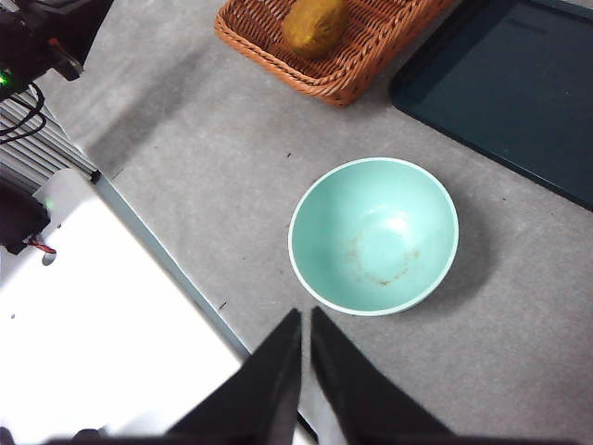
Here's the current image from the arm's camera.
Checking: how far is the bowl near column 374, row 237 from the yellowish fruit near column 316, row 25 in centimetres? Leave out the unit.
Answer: 21.9
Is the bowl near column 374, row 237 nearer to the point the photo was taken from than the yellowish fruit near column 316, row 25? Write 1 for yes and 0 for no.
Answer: 1
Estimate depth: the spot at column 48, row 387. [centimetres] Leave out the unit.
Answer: 39.5
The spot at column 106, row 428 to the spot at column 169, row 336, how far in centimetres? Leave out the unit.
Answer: 9.0
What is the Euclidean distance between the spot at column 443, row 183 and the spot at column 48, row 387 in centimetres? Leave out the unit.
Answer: 40.7
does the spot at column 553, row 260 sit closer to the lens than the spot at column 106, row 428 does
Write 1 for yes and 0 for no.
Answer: 1
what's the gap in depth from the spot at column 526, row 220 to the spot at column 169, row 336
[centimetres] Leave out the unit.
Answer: 6.0
